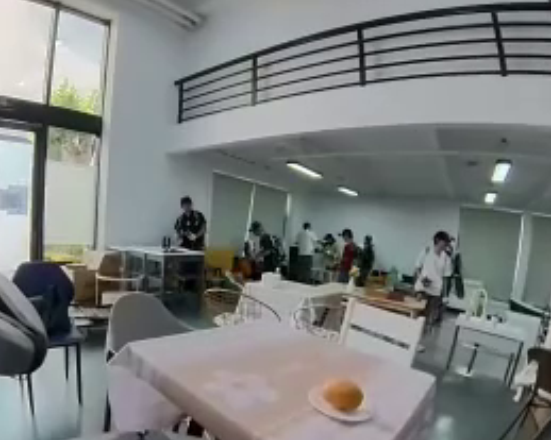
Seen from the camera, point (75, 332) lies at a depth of 1.56 m.
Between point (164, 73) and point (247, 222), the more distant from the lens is point (247, 222).
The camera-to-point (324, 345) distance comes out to 1.13 m.
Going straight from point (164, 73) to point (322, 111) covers 2.87 m.
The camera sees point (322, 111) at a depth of 4.04 m.
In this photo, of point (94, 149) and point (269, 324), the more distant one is point (94, 149).
